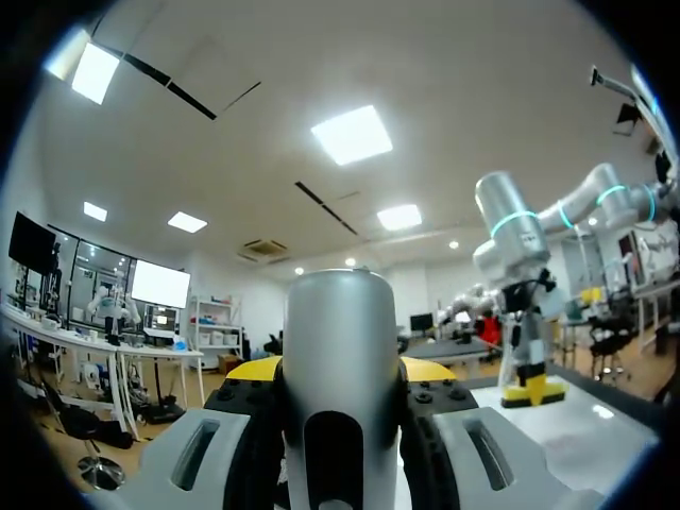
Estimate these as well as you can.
Q1. Going by depth from the camera, is pixel (311, 217) the nearer one relative to pixel (181, 291)? Return a boolean.
A1. false

Q2. Going by depth from the camera, is pixel (469, 204) the nearer one relative to pixel (459, 230)? Return a boolean.
A2. true

Q3. Going by depth from the camera, is pixel (338, 80) the nearer one relative to pixel (346, 222)? Return a boolean.
A3. true

